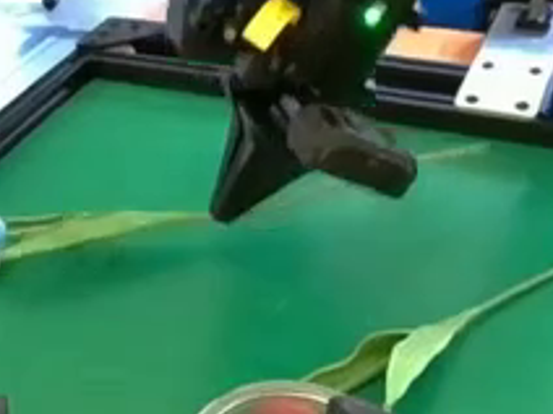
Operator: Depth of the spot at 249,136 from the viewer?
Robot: Around 45.0 cm.
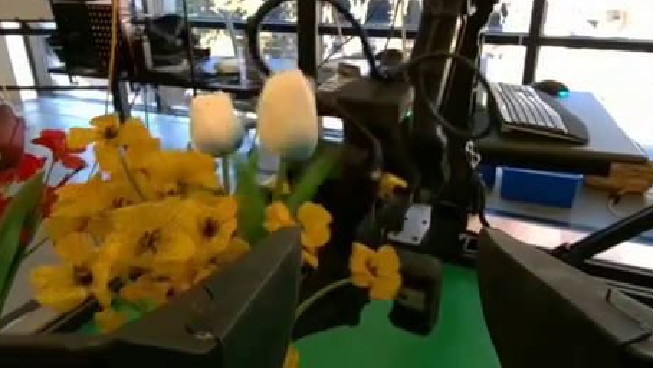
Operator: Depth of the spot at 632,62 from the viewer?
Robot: Around 290.9 cm.
